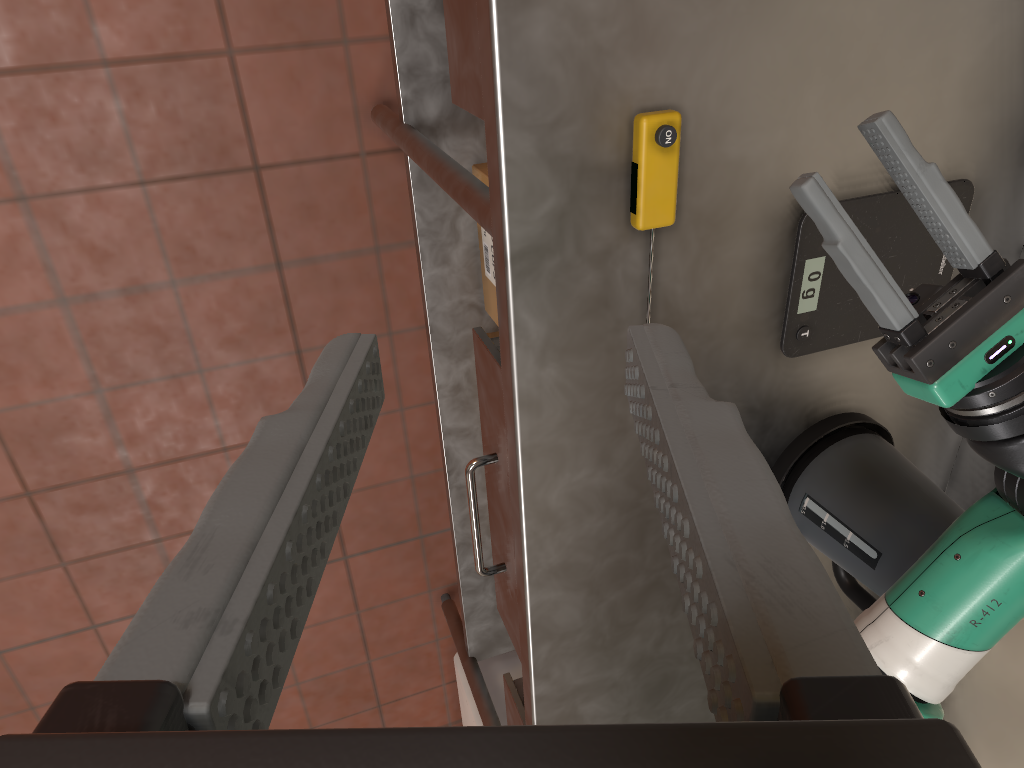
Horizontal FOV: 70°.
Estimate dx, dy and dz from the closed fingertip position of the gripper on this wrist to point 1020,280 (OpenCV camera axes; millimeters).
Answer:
(273, -50, 221)

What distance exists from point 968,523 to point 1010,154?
53.2 cm

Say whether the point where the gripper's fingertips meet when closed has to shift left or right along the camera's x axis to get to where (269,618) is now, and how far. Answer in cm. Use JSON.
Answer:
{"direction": "left", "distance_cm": 2.9}

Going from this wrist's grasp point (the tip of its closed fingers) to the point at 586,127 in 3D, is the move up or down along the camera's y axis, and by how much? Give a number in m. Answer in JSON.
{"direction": "up", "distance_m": 0.210}

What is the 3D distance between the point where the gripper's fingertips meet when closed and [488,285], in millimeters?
1188

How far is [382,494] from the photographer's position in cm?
183.2

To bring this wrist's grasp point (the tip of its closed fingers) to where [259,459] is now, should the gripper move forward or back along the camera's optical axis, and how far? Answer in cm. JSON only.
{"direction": "back", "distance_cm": 5.0}

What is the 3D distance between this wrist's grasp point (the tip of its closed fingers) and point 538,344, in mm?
532

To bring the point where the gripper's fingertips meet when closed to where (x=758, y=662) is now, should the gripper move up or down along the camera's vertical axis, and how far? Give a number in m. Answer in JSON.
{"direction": "down", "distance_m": 0.035}

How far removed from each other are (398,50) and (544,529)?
79.0 cm

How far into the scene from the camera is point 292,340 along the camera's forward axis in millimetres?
1563

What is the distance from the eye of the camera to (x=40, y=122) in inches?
48.54

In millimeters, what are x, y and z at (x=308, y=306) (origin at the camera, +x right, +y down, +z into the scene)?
(-429, -163, 1540)

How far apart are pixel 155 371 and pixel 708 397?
156.4 centimetres

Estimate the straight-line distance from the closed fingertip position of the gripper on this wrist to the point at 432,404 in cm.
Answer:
160.1

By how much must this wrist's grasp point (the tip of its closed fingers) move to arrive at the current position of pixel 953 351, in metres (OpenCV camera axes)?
(0.240, -0.012, 0.226)

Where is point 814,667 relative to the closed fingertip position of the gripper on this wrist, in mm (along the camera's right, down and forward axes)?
(34, 35, -92)

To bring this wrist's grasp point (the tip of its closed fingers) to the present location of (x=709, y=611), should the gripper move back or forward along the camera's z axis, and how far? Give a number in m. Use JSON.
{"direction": "back", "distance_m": 0.078}

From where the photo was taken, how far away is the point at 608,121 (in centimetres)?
61.7

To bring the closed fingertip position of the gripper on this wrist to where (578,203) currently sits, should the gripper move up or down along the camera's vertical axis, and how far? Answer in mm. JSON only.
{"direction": "up", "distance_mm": 154}
